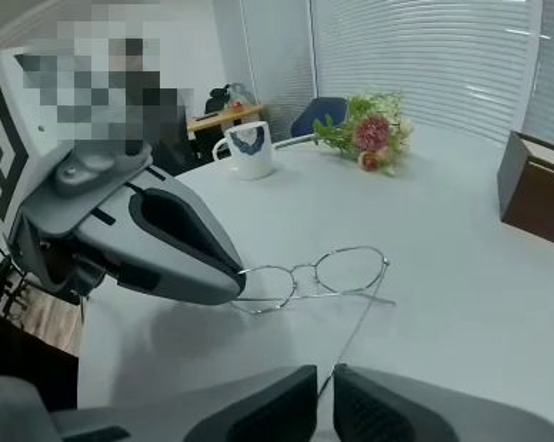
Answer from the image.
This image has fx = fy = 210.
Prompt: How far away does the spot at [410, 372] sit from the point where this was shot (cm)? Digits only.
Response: 10.1

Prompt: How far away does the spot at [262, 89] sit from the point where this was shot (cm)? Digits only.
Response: 202.9

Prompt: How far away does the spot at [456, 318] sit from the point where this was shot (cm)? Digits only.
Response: 12.0

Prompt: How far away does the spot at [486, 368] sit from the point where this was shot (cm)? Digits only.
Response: 8.1

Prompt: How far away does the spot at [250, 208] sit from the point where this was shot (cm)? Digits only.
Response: 33.0

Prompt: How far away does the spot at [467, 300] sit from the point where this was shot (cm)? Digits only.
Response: 12.8

